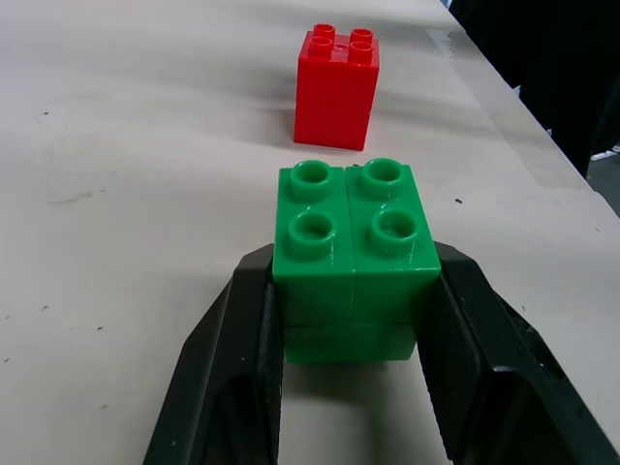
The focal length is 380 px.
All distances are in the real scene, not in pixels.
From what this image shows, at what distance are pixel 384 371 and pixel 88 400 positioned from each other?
6.6 centimetres

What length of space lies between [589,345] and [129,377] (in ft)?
0.385

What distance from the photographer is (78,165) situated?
0.137 metres

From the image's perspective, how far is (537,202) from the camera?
14.7 cm

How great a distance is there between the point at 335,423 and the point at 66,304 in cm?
7.5

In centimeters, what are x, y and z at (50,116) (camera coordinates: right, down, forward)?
(-10.7, -4.9, 15.6)

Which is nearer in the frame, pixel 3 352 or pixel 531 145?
pixel 3 352

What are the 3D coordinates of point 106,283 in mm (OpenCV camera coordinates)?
(-56, 14, 104)

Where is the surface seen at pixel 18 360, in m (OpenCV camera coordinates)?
(-0.068, 0.030, 0.088)

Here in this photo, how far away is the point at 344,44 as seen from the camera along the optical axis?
0.491 feet

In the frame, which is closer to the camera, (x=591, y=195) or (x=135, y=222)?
(x=135, y=222)

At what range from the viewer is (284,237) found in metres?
0.078

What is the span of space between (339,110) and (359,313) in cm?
9.5

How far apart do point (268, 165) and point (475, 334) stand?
0.105m

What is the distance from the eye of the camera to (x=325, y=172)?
0.089 m

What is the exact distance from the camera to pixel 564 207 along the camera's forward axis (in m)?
0.147

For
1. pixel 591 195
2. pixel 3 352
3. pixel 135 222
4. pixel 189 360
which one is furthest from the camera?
pixel 591 195

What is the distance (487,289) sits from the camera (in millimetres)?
70

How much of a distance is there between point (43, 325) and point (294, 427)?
0.068 metres

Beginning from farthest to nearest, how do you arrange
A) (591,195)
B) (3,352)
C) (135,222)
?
1. (591,195)
2. (135,222)
3. (3,352)

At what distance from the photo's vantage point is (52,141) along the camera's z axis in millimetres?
145

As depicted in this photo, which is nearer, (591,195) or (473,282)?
(473,282)

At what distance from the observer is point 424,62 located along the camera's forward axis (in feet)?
0.777
